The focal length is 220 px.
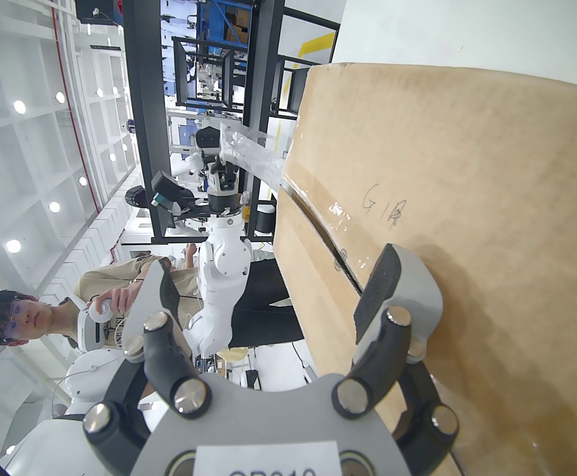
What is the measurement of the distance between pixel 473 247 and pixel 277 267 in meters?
0.790

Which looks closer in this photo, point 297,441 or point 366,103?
point 297,441

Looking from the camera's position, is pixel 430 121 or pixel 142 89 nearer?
pixel 430 121

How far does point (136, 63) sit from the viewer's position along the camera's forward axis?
48.3 cm

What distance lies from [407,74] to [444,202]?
0.071m

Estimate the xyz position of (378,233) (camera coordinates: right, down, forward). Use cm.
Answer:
(5.1, -0.1, 12.1)

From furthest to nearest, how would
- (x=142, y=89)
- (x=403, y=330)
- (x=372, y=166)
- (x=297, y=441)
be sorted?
(x=142, y=89), (x=372, y=166), (x=403, y=330), (x=297, y=441)

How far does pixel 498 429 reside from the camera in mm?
69

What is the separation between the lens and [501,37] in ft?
0.589

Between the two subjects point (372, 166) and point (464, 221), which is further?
point (372, 166)

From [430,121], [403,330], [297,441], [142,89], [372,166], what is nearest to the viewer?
[297,441]

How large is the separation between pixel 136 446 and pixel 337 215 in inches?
5.78

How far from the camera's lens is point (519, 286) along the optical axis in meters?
0.066

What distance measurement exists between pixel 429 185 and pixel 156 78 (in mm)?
857

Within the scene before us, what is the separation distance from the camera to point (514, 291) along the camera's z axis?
2.66 inches

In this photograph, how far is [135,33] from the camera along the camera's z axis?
1.495ft

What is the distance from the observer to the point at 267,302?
813 millimetres

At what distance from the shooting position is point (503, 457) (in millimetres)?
65

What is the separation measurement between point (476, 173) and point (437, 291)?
4.7cm

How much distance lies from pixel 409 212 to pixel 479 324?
2.10 inches

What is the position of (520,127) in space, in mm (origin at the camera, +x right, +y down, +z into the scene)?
(77, -36, 65)

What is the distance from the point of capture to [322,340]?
186 millimetres

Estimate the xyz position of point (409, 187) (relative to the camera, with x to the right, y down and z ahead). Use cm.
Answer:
(6.1, -2.3, 10.6)
